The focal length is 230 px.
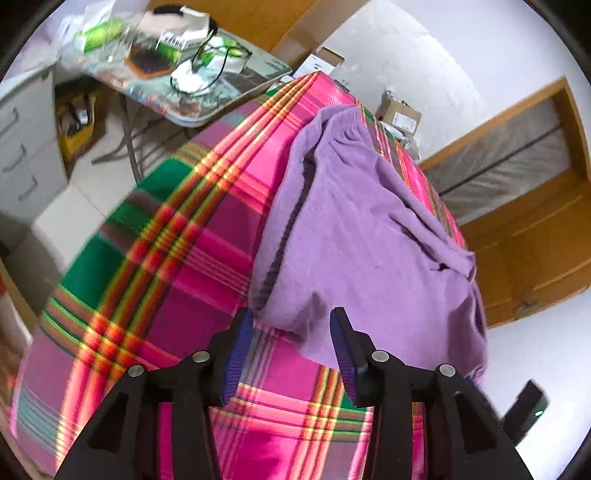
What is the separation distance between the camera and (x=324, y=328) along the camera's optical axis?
0.149 meters

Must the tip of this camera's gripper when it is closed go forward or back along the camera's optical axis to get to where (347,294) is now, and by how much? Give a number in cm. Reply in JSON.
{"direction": "forward", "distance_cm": 4.3}

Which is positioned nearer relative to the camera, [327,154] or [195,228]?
[195,228]

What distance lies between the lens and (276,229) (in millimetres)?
154

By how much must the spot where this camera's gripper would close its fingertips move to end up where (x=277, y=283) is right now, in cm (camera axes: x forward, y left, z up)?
(0.6, 1.0, 1.7)

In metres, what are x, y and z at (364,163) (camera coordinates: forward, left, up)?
(0.250, -0.085, 0.110)

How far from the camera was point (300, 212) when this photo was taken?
162 millimetres

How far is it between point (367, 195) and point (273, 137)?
0.117m

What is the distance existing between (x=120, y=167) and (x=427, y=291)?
3.520ft

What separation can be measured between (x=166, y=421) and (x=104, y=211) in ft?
2.840

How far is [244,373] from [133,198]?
0.403 ft

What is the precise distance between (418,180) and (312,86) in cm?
33.7

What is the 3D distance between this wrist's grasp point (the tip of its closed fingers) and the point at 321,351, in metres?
0.041

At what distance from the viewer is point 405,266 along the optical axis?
0.824ft

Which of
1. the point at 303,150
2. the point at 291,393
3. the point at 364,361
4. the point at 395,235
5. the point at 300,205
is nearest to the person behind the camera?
the point at 364,361

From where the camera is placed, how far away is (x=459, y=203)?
152.7cm

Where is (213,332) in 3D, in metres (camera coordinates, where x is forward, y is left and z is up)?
(0.115, 0.044, -0.043)

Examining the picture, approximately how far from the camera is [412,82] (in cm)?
86.9

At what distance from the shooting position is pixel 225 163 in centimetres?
15.9

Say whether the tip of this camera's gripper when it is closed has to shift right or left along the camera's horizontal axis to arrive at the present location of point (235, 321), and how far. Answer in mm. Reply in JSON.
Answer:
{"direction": "left", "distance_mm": 26}

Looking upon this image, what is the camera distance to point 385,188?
245 mm

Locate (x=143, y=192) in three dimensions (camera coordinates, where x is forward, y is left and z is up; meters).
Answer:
(0.115, 0.092, 0.038)

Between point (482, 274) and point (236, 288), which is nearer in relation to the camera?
point (236, 288)

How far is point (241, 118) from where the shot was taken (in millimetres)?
188

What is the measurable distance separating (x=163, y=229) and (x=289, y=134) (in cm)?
17.2

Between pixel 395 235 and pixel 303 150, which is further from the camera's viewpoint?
pixel 395 235

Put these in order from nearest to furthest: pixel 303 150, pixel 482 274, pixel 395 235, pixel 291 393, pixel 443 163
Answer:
pixel 291 393, pixel 303 150, pixel 395 235, pixel 482 274, pixel 443 163
